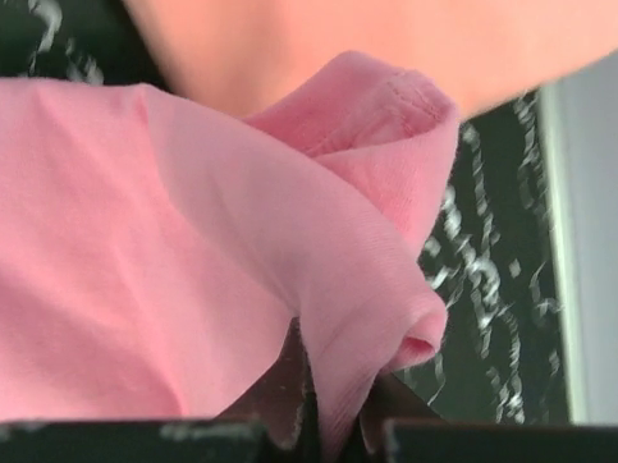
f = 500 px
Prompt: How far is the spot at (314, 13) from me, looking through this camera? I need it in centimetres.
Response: 20

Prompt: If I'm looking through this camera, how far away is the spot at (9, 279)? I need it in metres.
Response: 0.18

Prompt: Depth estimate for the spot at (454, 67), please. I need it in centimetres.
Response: 22

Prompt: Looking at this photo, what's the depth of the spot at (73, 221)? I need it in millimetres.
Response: 177

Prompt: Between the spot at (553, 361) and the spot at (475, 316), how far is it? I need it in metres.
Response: 0.09

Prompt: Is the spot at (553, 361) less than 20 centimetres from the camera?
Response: nope

